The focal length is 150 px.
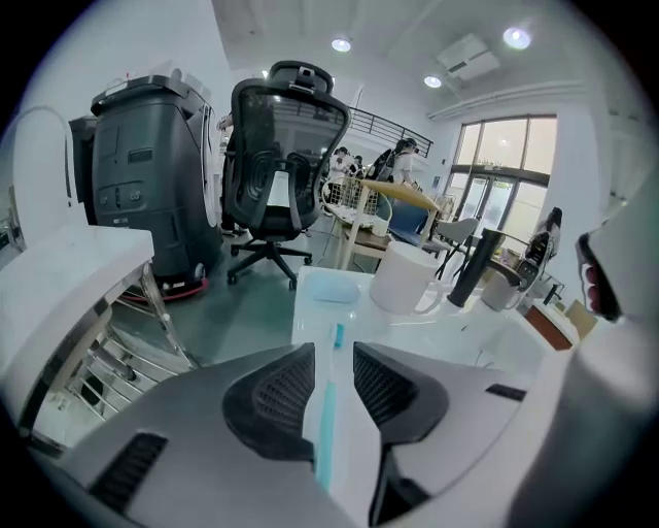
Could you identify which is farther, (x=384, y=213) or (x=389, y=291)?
(x=384, y=213)

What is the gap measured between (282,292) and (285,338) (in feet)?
1.044

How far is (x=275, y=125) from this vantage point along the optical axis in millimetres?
496

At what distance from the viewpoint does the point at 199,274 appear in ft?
2.362

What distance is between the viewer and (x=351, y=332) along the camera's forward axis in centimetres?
18.7

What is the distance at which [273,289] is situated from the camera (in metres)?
0.915

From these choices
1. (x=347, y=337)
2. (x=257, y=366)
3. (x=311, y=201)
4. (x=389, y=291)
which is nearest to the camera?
(x=257, y=366)

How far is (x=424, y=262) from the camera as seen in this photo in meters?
0.197

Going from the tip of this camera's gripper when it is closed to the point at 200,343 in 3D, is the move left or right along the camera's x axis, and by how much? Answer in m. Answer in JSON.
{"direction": "left", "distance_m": 0.562}

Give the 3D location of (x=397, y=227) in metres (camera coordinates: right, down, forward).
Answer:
(0.585, -0.346, 1.295)

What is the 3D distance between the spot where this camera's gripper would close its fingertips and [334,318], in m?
0.091

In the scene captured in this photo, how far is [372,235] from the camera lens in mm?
852

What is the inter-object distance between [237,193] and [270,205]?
0.179 meters

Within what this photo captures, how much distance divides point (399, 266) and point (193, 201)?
0.973m

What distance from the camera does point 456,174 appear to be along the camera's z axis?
12.754 feet

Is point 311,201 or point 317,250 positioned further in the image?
point 317,250

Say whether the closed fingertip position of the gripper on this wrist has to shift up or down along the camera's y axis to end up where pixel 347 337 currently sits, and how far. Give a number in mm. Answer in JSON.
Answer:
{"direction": "down", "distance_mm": 33}

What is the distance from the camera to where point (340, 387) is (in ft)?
0.416

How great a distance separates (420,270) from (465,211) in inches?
216.64

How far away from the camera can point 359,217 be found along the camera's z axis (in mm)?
646

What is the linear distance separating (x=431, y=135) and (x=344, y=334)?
756.0 centimetres

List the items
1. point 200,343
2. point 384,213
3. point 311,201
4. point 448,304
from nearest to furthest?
point 448,304, point 200,343, point 311,201, point 384,213

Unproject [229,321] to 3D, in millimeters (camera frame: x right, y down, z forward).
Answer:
(-488, 261, 641)

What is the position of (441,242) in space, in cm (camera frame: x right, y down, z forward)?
(111.3, -24.1, 138.7)

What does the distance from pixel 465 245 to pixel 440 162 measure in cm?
503.2

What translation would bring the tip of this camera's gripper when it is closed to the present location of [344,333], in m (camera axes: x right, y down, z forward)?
(0.008, 0.029, 0.072)
